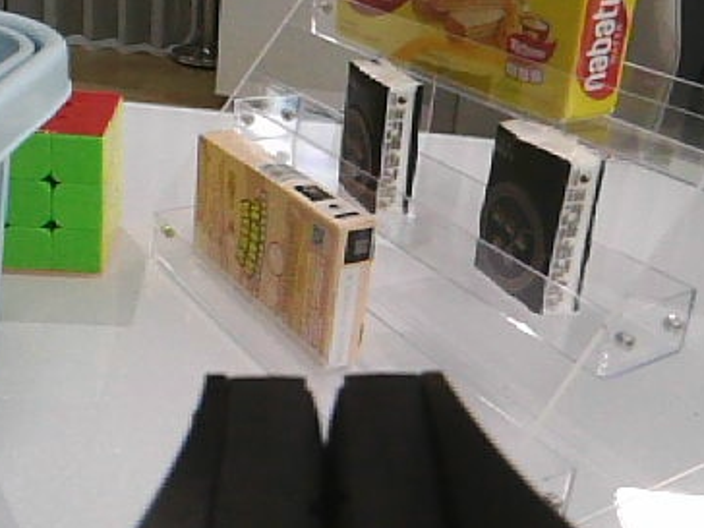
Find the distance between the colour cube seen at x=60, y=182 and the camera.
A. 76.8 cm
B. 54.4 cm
B

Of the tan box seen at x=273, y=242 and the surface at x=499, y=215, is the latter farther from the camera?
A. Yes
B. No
B

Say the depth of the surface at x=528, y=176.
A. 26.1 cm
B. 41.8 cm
B

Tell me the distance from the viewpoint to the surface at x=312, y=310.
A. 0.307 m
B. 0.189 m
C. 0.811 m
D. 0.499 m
D

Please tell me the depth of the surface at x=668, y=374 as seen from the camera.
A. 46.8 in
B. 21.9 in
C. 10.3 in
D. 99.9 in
B

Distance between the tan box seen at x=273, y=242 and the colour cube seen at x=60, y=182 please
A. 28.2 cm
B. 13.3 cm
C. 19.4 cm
B

